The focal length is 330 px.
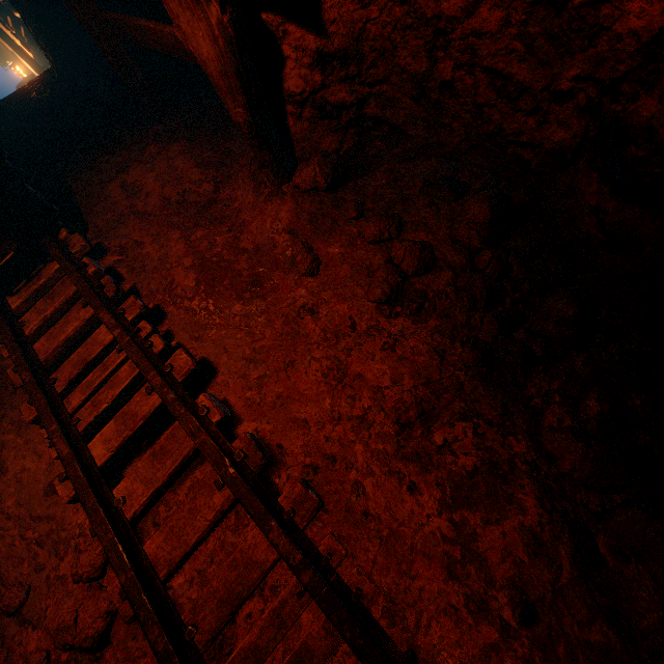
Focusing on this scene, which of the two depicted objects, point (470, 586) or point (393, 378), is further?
point (393, 378)

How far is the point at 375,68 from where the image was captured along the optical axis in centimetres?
215

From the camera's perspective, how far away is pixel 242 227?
2.92m

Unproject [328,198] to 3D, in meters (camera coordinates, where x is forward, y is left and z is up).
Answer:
(2.72, 0.03, 1.09)

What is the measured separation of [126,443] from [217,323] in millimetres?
1016

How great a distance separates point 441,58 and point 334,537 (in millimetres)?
2655

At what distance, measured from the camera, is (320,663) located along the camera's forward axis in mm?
1455

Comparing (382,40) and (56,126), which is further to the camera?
(56,126)

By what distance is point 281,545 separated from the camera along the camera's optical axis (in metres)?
1.59

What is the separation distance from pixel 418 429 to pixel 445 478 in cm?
28

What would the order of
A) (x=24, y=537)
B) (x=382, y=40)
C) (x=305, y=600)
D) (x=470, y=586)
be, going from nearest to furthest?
(x=470, y=586), (x=305, y=600), (x=382, y=40), (x=24, y=537)

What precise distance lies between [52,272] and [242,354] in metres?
2.19

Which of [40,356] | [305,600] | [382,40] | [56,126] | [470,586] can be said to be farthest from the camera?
[56,126]

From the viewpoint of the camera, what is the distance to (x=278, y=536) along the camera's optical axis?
1612 mm

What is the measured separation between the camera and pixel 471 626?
4.44ft

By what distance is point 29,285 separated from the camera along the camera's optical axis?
10.1ft

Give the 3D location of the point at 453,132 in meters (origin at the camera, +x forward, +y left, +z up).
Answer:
(2.21, -0.81, 1.33)

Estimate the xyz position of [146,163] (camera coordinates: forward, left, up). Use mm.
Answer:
(3664, 2044, 1861)

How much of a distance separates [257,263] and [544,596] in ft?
8.56

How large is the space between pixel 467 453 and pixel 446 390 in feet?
1.16

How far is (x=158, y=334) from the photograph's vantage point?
2.47 metres

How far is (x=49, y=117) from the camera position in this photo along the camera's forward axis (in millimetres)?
5238

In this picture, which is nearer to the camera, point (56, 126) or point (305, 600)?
point (305, 600)
